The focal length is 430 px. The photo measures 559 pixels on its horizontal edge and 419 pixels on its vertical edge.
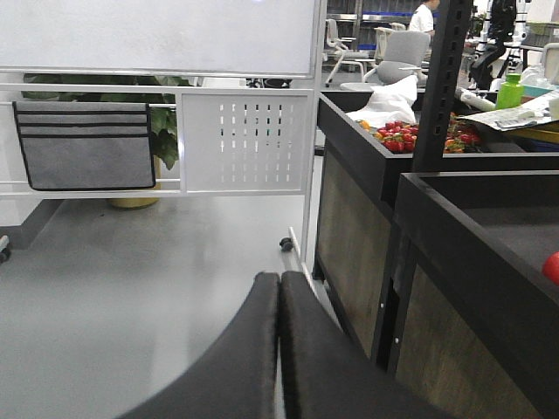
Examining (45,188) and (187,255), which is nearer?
(45,188)

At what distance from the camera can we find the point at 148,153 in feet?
4.760

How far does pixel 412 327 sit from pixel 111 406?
85.1 cm

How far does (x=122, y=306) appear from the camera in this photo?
158.4 centimetres

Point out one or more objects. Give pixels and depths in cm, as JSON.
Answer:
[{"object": "black wood-panelled display bin", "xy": [472, 227], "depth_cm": 61.9}]

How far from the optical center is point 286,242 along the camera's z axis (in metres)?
1.958

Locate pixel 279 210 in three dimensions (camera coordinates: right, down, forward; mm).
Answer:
(10, 78, 2390)

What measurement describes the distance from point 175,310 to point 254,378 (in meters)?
1.596

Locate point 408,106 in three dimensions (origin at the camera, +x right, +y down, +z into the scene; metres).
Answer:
(0.447, -0.307, 1.479)

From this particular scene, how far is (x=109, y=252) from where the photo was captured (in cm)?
192.1

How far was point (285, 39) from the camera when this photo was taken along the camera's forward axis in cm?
137.0

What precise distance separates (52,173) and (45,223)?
815 millimetres

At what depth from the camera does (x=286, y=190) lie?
5.195ft

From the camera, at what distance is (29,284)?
1.689m

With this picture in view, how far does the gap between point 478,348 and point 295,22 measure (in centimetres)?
106.7

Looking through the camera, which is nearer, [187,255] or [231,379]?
[231,379]

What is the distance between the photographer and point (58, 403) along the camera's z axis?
47.15 inches

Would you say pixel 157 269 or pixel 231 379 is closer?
pixel 231 379
